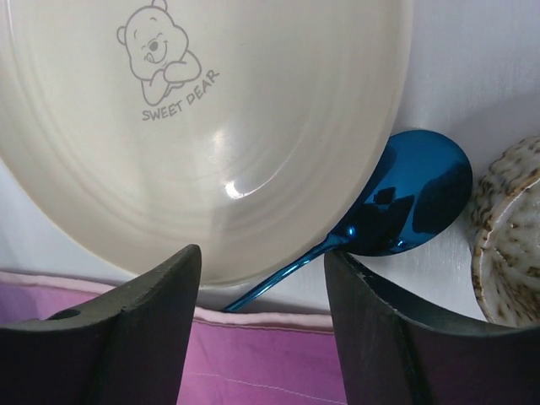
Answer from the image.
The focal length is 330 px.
1. From this vantage point, how far off is the point at (239, 243) in inches?
It's roughly 6.4 inches from the lens.
2. From this vantage point, how far off is the point at (266, 265) in inches?
It's roughly 6.0 inches from the lens.
3. From this vantage point, how far off is the point at (240, 113) in inches?
It's roughly 5.5 inches from the lens.
4. From this vantage point, how far off is the point at (483, 43) in inches?
It's roughly 4.1 inches from the lens.
